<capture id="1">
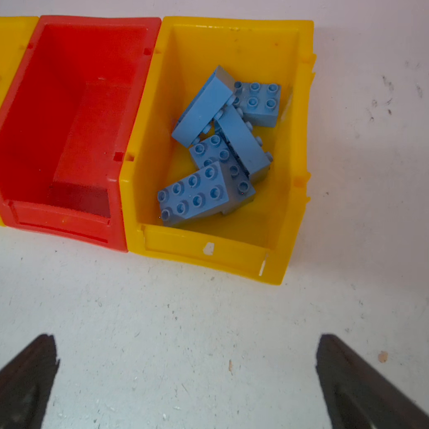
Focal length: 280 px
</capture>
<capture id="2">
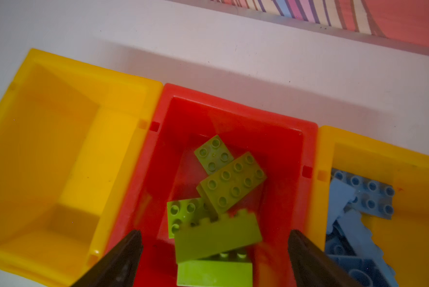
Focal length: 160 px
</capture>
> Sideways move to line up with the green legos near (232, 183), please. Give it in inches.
right: 0.8
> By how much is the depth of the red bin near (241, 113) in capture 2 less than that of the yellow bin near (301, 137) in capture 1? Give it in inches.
2.4
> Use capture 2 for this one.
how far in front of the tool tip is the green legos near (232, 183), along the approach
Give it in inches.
2.3
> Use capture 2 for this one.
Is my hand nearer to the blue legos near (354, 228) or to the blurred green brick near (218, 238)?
blurred green brick
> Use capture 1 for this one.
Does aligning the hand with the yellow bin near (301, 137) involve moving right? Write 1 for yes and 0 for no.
1
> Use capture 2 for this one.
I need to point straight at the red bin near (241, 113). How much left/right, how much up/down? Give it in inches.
right: 0.9 / up: 2.0
